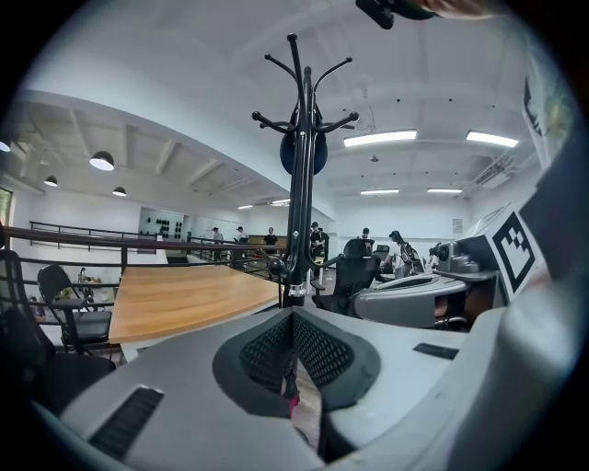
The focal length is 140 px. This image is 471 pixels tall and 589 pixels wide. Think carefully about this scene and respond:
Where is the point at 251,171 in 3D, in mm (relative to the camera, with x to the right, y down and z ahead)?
(-676, -1017, 2031)

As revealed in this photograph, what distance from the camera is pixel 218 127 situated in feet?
4.510

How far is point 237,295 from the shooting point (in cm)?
75.8

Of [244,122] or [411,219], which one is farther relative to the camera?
[411,219]

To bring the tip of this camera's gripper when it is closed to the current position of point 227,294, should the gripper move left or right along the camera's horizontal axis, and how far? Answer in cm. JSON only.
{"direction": "left", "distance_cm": 40.4}

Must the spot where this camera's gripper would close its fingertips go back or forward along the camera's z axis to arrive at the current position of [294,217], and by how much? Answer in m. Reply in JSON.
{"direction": "forward", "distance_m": 0.177}

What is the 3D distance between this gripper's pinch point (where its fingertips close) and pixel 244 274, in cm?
126.6

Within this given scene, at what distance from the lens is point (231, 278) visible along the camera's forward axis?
1.076 metres

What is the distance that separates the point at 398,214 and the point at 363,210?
133.0cm

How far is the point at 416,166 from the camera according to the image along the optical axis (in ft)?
9.498

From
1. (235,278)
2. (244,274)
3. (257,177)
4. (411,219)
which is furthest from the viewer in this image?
(411,219)

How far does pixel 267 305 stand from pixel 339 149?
11.757ft

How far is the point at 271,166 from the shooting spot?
2320 millimetres

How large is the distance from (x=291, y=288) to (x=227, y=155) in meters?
1.950

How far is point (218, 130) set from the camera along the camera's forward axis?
1386 mm

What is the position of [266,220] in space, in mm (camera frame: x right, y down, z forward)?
(-970, -536, 4713)

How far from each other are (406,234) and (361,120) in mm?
4035

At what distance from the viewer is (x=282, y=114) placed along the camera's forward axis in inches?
75.79

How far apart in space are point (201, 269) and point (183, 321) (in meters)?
0.903

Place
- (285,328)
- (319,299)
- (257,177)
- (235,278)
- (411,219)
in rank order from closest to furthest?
(285,328) → (235,278) → (319,299) → (257,177) → (411,219)

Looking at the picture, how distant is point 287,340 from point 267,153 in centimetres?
265.6

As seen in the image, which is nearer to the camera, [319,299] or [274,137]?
[319,299]

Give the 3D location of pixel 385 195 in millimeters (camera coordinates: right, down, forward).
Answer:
(3381, -1513, 4562)

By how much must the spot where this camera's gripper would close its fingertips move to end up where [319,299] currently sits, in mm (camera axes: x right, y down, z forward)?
(264, 636, 1306)

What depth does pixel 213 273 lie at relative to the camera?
3.663ft

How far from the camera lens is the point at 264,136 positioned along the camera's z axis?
2.085 meters

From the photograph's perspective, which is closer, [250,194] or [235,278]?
[235,278]
